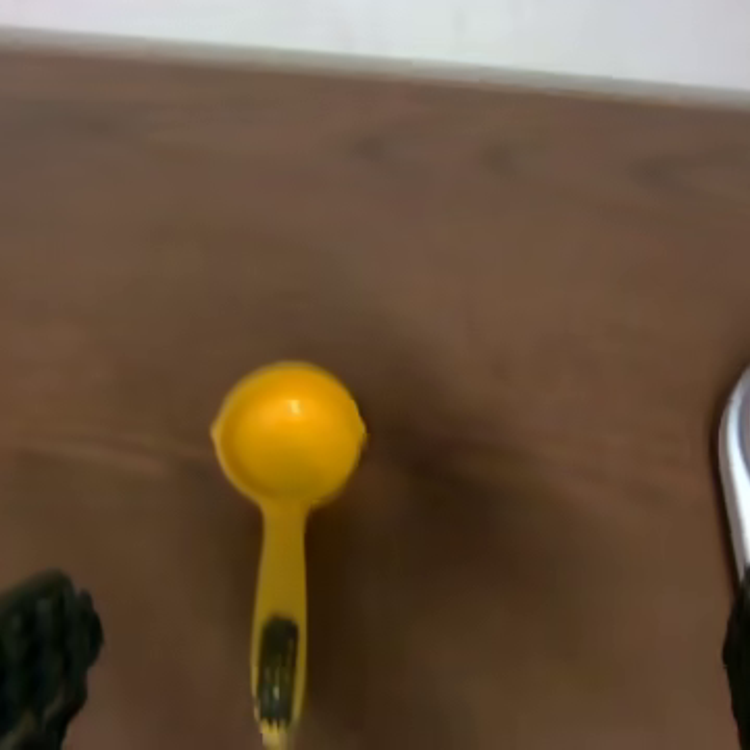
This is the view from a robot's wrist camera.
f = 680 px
**Question:** If the hand keeps moving straight where it points, how far until the fingertips are level with the yellow scoop at (290,430)? Report lengths in cm. Leave out the unit.
**Answer:** 20.2

**Question:** Align with the yellow scoop at (290,430): left or right?
**Answer:** left

